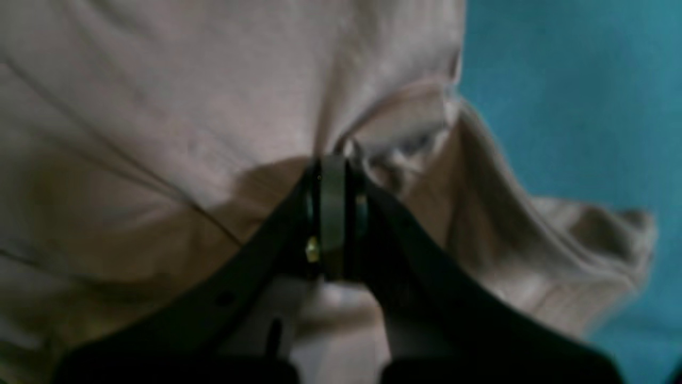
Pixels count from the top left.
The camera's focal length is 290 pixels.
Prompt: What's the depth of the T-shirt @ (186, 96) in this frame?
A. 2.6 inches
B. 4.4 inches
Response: B. 4.4 inches

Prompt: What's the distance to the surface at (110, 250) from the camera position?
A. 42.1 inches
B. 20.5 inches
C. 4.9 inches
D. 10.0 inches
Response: C. 4.9 inches

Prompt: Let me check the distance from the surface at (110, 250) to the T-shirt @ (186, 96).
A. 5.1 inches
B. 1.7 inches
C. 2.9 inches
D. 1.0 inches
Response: C. 2.9 inches

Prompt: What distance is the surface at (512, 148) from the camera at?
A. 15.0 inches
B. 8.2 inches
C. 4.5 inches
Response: C. 4.5 inches

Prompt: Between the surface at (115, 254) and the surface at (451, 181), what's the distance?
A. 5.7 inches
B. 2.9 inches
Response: A. 5.7 inches

